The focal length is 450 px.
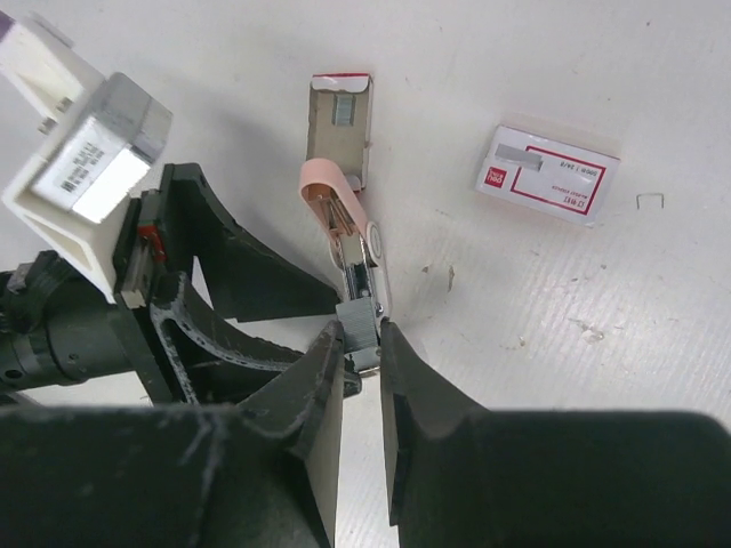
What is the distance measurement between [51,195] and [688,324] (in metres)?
0.30

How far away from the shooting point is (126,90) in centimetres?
15.1

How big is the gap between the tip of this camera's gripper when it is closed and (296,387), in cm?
6.3

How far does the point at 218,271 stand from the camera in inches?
10.00

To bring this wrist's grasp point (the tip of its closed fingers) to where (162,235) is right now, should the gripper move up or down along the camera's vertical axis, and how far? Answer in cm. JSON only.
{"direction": "up", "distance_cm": 3.6}

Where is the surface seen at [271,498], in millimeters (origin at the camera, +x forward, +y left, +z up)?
(49, 11, -24)

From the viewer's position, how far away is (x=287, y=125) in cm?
29.8

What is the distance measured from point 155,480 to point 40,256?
218 mm

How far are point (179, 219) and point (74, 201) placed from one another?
7.5 centimetres

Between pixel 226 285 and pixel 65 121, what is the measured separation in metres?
0.13

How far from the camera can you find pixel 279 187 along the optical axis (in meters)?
0.30

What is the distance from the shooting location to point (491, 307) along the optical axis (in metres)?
0.27

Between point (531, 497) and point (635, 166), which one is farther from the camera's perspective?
point (635, 166)

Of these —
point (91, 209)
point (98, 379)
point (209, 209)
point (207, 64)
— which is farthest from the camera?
point (98, 379)

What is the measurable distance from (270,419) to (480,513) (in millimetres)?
43

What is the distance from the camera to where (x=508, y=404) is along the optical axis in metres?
0.27

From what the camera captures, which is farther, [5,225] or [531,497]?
[5,225]

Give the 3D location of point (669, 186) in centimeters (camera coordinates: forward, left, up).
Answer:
(23.8, -16.4, 4.9)

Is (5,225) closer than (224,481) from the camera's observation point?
No

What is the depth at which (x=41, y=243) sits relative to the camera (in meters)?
0.36

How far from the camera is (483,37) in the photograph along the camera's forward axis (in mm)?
260

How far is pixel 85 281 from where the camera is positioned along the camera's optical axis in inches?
7.62

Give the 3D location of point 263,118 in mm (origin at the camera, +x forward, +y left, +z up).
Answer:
(302, 71, 108)

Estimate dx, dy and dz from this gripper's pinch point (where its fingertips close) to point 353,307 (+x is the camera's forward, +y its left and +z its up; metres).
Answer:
(0.002, 0.003, 0.007)

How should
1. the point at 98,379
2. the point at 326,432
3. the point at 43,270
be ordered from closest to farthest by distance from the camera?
the point at 326,432, the point at 43,270, the point at 98,379

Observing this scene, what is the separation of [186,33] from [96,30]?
0.08m

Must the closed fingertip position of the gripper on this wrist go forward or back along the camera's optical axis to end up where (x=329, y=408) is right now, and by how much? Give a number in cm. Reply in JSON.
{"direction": "back", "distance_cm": 6.7}
